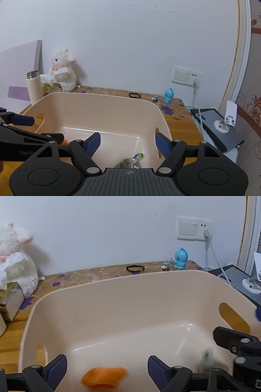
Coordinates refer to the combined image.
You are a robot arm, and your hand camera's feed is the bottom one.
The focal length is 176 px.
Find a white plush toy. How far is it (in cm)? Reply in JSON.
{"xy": [10, 256], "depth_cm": 39.8}
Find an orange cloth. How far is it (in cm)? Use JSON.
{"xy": [104, 378], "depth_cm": 23.7}
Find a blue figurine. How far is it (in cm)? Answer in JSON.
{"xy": [179, 259], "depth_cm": 53.6}
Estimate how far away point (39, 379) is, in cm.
8.3
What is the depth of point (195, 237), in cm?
57.1
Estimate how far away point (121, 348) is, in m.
0.298
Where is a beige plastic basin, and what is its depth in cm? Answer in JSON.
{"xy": [131, 284], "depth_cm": 26.7}
